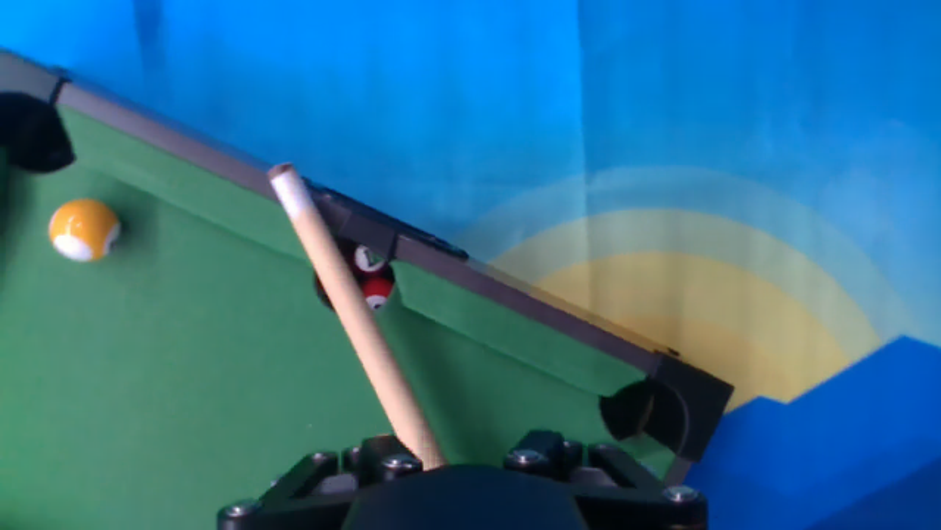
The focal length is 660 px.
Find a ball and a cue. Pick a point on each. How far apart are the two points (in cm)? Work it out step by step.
Ball: at (83, 225), depth ≈ 26.5 cm
Cue: at (344, 293), depth ≈ 27.4 cm
Difference across the image ≈ 10.6 cm
Depth difference = 27.4 − 26.5 = 0.9 cm
Total distance = √(difference across the image² + depth difference²) = √(10.6² + 0.9²) = 10.6 cm
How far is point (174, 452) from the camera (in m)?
0.299
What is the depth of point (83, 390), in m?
0.293
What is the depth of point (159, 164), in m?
0.270
